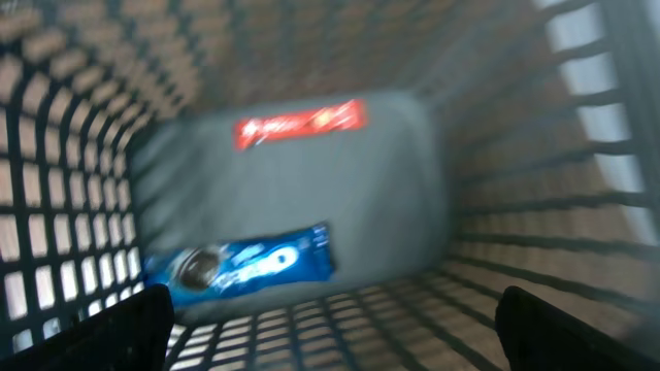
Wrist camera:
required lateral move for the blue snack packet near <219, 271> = Left.
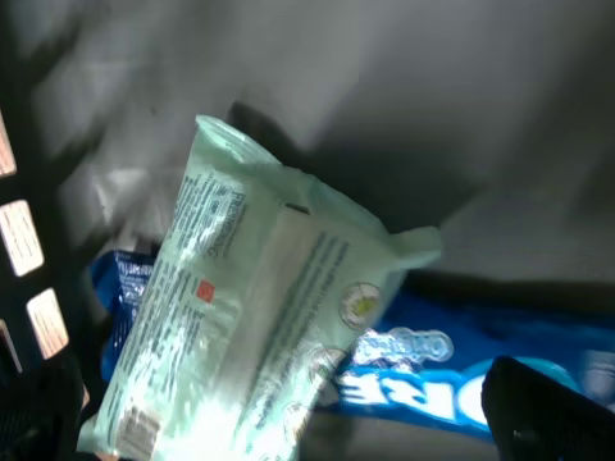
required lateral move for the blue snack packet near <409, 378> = Right.
